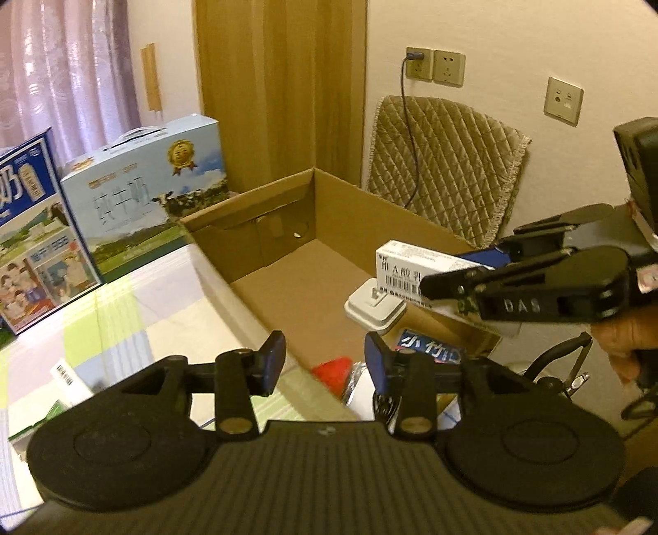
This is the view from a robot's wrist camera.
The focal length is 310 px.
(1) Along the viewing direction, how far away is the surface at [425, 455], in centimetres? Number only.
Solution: 5.0
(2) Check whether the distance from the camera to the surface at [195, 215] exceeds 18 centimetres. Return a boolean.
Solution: True
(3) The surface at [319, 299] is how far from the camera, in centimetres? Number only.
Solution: 41.6
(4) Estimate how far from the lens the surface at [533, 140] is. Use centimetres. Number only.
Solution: 53.9
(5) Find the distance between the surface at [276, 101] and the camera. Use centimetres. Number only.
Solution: 64.1
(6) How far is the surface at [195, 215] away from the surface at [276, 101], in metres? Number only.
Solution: 0.437
